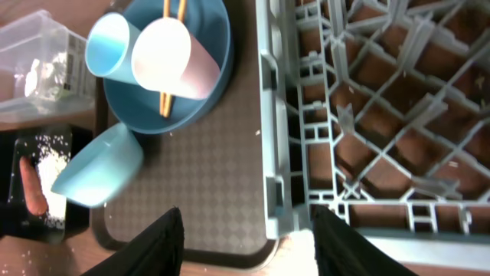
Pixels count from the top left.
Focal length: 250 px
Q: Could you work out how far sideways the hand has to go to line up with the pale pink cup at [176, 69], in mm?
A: left: 68
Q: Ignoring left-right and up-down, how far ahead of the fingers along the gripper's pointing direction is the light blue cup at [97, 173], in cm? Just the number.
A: 17.4
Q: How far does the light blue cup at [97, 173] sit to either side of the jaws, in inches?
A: left: 6.8
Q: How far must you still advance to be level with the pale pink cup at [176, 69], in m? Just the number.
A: 0.182
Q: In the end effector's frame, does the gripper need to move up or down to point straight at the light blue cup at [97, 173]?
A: down
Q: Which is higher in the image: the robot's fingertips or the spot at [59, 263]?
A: the robot's fingertips
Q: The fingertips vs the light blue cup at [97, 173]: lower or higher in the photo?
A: lower
